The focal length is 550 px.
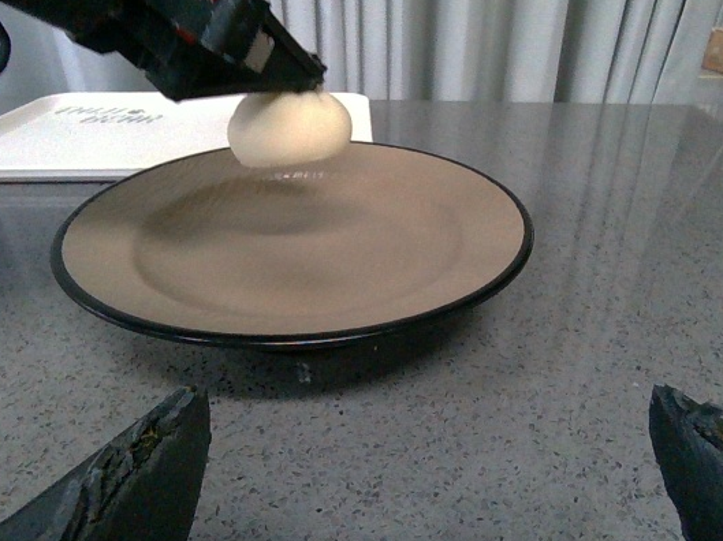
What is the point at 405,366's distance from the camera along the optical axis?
23.8 cm

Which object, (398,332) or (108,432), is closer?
(398,332)

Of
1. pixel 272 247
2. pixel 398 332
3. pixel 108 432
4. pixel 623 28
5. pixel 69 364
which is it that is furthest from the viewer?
pixel 623 28

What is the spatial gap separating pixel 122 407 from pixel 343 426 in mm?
90

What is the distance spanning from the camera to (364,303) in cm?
25.1

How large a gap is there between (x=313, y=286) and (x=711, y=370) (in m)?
0.184

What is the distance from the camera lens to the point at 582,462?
0.628ft

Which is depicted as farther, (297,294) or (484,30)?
(484,30)

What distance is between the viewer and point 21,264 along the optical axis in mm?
323

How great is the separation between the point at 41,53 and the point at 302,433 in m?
0.740

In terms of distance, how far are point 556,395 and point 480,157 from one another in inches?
12.53

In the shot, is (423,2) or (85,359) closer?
(85,359)

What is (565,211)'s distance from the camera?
389mm

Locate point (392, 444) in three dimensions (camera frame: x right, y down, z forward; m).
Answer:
(0.012, 0.065, 0.200)

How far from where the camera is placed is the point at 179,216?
0.978 ft

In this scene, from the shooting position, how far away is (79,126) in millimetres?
579

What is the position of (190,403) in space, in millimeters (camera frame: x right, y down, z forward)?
(-30, 23, 94)

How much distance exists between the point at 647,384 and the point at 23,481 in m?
0.243

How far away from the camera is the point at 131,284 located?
223mm

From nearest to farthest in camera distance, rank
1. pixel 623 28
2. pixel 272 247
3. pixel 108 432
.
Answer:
pixel 108 432 < pixel 272 247 < pixel 623 28

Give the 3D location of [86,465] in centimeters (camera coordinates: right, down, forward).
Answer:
(-3.9, 2.8, 7.7)

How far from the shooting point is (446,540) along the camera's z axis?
0.166m

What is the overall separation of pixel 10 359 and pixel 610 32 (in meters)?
0.685
